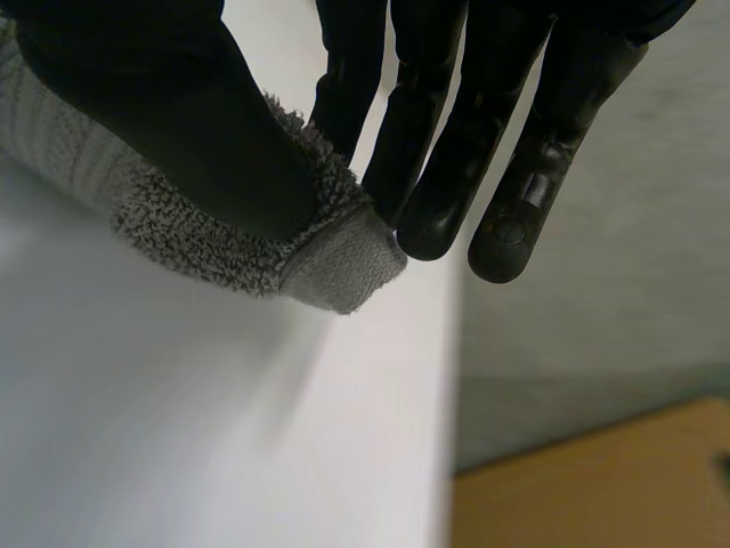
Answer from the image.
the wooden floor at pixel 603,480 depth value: 79.9 cm
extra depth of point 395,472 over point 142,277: 11.2 cm
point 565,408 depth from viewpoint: 88.2 cm
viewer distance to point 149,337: 17.6 cm
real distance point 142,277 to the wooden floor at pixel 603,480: 89.2 cm
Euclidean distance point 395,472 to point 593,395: 69.9 cm
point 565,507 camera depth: 80.5 cm
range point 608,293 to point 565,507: 40.1 cm
